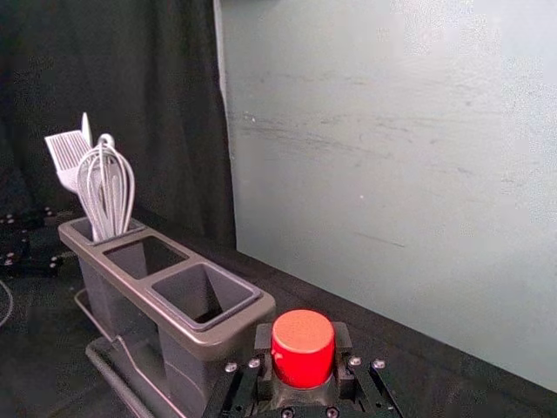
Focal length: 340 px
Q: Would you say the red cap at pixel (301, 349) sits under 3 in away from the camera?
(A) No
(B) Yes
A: A
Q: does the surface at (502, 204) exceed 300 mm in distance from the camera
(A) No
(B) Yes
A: B
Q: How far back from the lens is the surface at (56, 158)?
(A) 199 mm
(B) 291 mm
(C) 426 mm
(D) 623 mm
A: B
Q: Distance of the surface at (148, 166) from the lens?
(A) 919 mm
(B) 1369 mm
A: A
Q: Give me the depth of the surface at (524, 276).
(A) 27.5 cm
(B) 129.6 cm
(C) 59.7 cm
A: C
